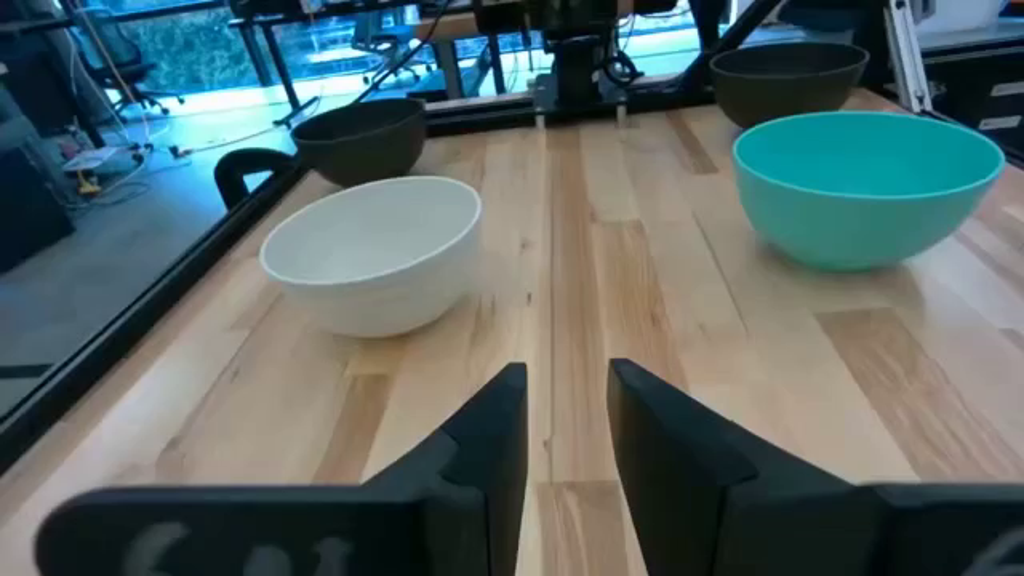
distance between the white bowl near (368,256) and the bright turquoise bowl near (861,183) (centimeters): 38.1
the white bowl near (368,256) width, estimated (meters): 0.119
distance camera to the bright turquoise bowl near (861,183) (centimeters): 38.9
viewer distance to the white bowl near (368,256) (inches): 16.0
